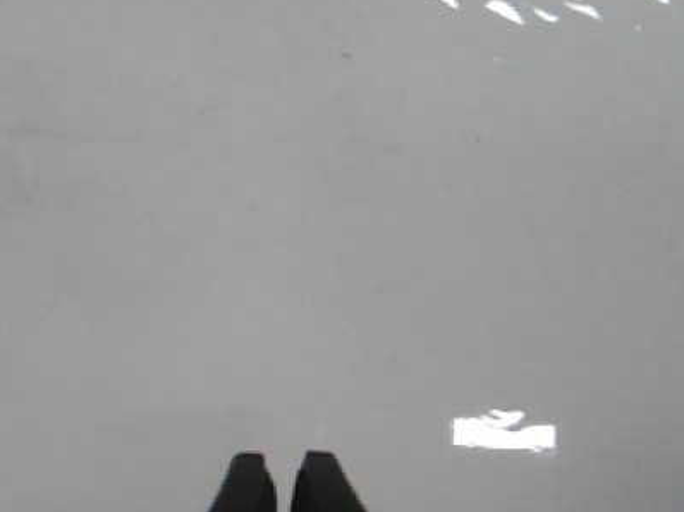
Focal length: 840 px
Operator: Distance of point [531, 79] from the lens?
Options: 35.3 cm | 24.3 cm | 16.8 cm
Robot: 16.8 cm
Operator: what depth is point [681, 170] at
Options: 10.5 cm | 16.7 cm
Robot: 16.7 cm
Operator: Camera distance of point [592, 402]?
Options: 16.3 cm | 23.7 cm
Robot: 16.3 cm
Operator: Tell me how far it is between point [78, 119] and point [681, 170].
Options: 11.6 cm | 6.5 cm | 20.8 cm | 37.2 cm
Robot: 11.6 cm
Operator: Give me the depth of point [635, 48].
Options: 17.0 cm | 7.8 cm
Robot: 17.0 cm
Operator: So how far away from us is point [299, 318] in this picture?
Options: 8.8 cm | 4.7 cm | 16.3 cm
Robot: 16.3 cm
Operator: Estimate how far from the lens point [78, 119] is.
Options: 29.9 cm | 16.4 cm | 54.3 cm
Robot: 16.4 cm
